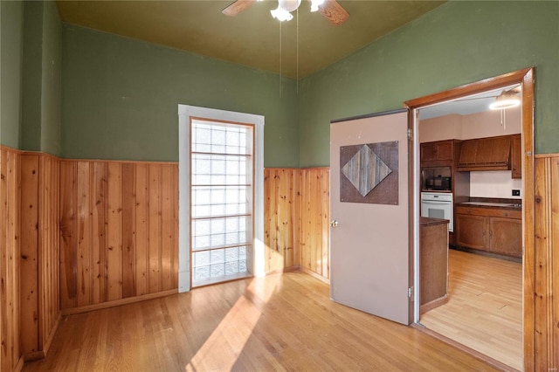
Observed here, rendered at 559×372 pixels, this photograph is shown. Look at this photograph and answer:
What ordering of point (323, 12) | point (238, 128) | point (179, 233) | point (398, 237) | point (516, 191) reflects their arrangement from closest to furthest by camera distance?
point (323, 12), point (398, 237), point (179, 233), point (238, 128), point (516, 191)

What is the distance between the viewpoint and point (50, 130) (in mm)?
2408

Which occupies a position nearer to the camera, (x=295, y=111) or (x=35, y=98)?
(x=35, y=98)

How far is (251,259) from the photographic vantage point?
398 centimetres

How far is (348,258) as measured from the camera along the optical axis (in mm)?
3059

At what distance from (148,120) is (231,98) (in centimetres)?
110

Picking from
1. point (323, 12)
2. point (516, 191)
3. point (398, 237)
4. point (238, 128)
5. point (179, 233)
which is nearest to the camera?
point (323, 12)

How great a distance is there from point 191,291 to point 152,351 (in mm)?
1225

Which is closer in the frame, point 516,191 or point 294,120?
point 294,120

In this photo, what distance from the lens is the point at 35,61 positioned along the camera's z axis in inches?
83.5

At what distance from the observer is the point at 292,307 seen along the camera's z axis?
119 inches

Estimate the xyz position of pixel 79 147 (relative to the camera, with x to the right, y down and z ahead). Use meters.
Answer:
(-2.08, -0.41, 2.86)

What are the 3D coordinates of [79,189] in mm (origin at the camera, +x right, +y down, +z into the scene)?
(-2067, 41, 2840)

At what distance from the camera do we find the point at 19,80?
2.03 meters

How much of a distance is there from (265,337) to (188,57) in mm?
3269

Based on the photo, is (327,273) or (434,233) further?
(327,273)

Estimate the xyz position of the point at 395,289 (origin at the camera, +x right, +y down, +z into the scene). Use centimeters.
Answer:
(113, 101, 268)

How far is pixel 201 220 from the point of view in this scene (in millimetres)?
3693

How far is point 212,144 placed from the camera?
147 inches

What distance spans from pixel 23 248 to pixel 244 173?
2507 millimetres

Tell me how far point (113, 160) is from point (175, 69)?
1.31 metres

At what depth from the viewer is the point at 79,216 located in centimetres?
284

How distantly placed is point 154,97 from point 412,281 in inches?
136
